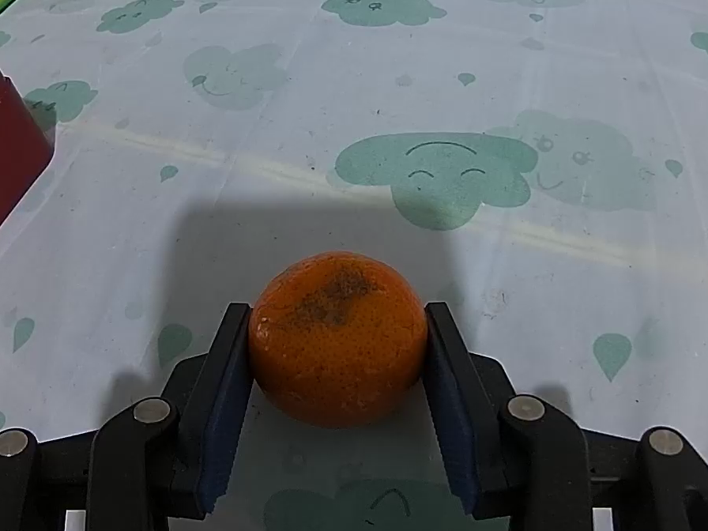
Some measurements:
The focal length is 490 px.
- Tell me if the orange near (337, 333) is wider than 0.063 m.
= No.
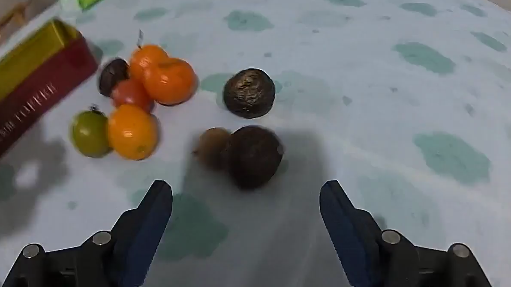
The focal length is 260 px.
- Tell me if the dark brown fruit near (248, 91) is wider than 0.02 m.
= Yes.
